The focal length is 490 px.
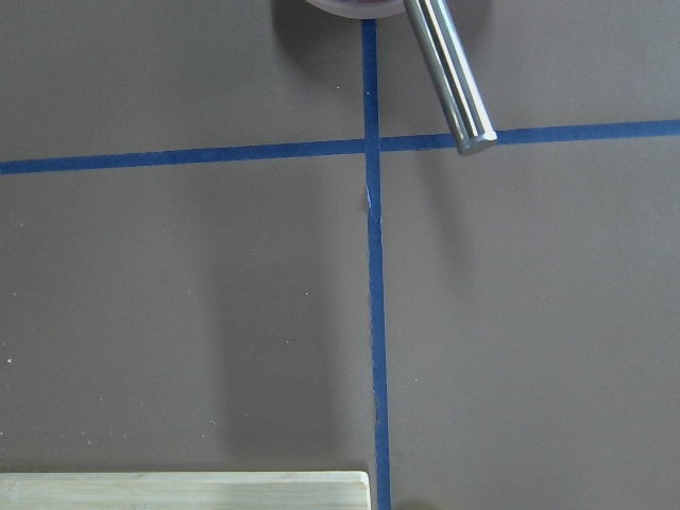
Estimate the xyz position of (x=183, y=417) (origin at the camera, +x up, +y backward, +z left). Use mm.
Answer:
(-126, -379, 122)

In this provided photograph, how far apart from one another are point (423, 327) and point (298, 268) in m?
0.100

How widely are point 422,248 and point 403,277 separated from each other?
25mm

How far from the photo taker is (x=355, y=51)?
0.344 meters

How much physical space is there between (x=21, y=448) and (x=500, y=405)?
14.96 inches

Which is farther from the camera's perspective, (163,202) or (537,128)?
(163,202)

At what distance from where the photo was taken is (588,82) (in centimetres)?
32.8

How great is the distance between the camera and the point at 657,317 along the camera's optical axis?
1.098ft

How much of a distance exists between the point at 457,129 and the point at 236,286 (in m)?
0.207

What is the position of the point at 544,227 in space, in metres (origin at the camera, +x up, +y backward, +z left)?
(0.018, -0.338, -0.140)

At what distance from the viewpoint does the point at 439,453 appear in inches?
14.11

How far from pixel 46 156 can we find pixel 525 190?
356 mm

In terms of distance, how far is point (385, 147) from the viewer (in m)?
0.346

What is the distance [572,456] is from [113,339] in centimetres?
35.1

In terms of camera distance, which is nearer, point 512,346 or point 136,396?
point 512,346

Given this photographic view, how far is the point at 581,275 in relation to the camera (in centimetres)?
33.8

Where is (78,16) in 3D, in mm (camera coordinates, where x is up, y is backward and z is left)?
(176, -364, 196)

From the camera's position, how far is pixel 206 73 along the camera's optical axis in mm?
357

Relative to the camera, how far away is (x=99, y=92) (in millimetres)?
367

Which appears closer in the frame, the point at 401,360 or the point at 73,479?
the point at 401,360

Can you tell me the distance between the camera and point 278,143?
0.354 m
